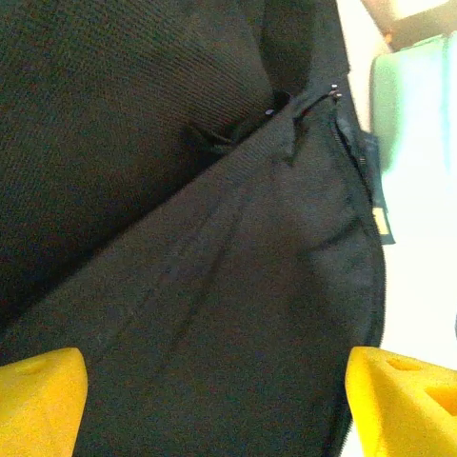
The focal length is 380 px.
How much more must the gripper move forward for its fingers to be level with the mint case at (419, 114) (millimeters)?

359 mm

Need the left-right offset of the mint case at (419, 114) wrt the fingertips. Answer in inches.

right 9 in

